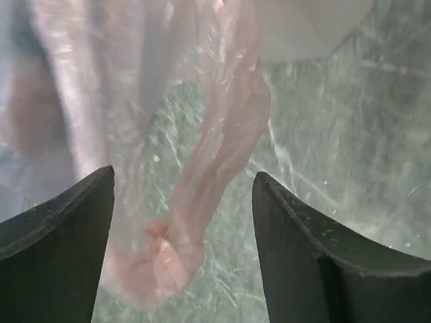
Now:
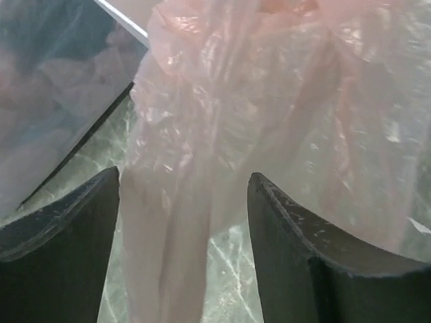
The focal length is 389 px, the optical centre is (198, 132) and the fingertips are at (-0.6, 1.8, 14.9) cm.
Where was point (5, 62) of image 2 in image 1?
[32, 65]
